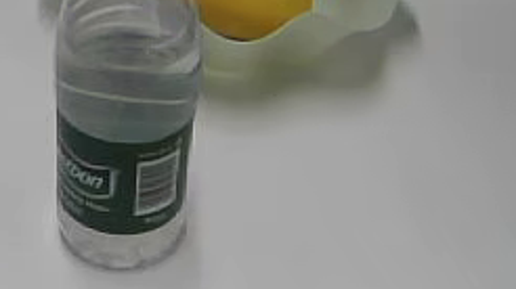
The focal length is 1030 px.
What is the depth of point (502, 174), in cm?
52.9
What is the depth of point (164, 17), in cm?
38.7
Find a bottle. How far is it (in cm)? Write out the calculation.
Pixel: (126, 51)
Opposite edges: (57, 64), (200, 64)
Size in pixels = 200 − 57 = 143 px
Physical size ≈ 5.5 cm
Depth = focal length × physical size ÷ size in pixels = 1030 × 5.5 ÷ 143 = 39.6 cm
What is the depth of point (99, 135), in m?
0.408
